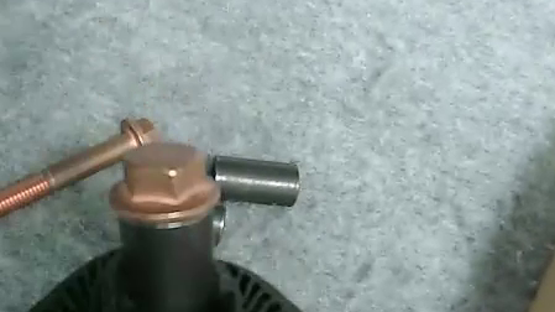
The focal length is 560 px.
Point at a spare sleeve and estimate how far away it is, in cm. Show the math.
Position in the image: (256, 180)
Opposite edges: (252, 203), (255, 160)
Size in pixels = √((255 − 252)² + (203 − 160)²) = 43 px
Actual size ≈ 1.7 cm
Depth = focal length × actual size ÷ size in pixels = 560 × 1.7 ÷ 43 = 22.1 cm
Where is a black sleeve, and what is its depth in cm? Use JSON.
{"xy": [165, 254], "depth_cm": 10.6}
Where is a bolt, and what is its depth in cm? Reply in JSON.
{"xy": [157, 180], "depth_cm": 10.6}
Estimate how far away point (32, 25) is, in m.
0.263
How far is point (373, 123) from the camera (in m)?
0.265
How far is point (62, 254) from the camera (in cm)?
19.7
